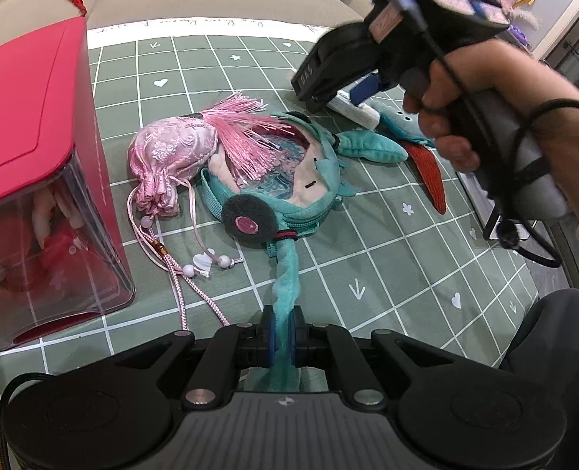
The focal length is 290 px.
Question: What's the depth of the spot at pixel [261, 78] in this frame?
Answer: 27.9 cm.

Question: From where this photo was taken, how far away is the spot at pixel [371, 169]?
Answer: 25.7 cm.

Question: In terms of distance from the camera, does the spot at pixel [502, 252] exceed the spot at pixel [344, 355]?
Answer: Yep.

